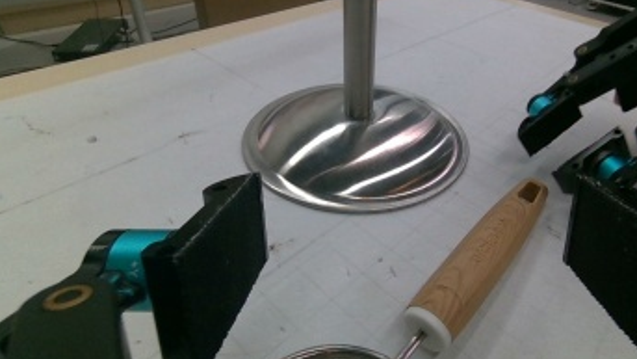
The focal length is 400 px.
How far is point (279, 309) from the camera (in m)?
0.171
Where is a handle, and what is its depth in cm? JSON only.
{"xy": [446, 302], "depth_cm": 15.5}
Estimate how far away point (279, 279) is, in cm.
18.3
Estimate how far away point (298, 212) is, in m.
0.216
